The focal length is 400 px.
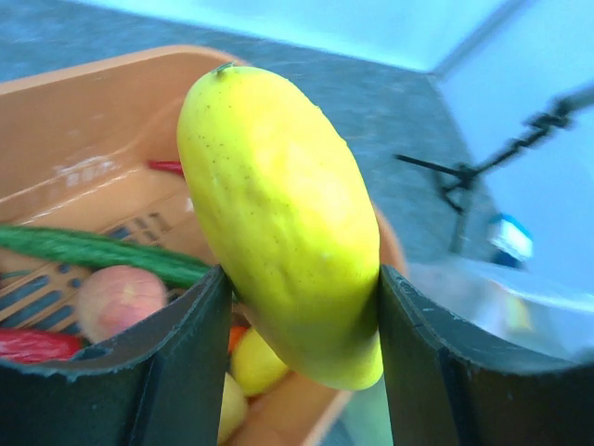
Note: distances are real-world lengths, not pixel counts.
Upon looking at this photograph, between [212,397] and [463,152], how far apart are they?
80.1cm

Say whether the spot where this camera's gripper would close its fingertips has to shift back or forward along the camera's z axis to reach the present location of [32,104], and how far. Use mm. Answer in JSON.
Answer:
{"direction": "forward", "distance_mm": 102}

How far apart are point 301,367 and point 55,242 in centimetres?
26.5

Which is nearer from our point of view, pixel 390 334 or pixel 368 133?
pixel 390 334

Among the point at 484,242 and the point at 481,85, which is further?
the point at 481,85

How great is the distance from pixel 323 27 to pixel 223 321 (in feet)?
2.196

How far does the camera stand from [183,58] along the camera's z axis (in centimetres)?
31.4

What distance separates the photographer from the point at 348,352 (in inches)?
5.23

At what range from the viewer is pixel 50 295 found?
331 mm

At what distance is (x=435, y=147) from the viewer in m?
0.755

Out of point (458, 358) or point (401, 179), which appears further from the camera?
point (401, 179)

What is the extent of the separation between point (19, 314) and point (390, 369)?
1.032 ft

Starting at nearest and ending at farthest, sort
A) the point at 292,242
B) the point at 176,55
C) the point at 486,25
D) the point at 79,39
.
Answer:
the point at 292,242 < the point at 176,55 < the point at 79,39 < the point at 486,25

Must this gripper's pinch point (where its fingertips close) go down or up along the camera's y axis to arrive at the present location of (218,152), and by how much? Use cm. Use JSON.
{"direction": "up", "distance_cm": 3.7}

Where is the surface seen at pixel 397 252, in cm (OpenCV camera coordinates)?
(8.5, 2.5, 33.5)

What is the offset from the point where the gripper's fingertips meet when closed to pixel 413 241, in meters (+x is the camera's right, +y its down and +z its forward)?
(0.175, 0.009, 0.460)

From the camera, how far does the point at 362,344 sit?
5.27 inches

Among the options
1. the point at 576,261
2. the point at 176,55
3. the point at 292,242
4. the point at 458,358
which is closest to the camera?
the point at 458,358

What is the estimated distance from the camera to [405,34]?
2.491 feet

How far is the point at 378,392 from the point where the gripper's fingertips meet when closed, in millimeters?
250

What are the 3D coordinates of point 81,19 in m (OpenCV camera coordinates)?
(-0.255, -0.240, 0.479)

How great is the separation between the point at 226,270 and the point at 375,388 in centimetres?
27.6

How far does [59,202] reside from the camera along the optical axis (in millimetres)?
359

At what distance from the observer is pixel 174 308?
102 millimetres

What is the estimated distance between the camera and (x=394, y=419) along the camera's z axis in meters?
0.113

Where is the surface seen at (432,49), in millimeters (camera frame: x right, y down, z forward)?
(283, -362, 827)

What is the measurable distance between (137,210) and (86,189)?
0.048 meters
